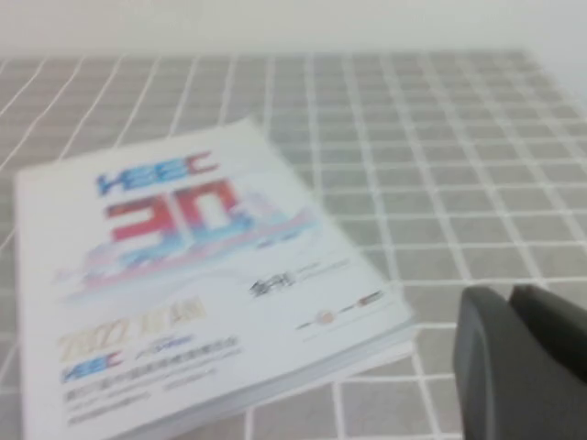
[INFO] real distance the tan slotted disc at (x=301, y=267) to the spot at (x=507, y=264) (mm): Not in frame
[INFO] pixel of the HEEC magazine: (x=182, y=276)
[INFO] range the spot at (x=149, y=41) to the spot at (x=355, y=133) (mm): 324
